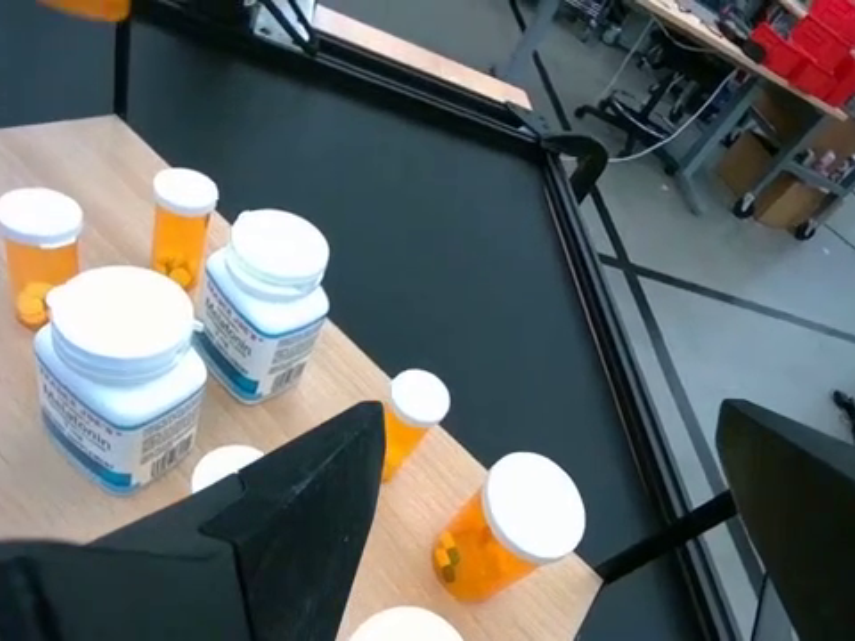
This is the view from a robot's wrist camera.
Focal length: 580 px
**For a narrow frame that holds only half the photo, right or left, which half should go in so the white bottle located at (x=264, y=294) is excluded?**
right

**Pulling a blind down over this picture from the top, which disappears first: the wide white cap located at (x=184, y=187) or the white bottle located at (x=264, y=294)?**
the wide white cap

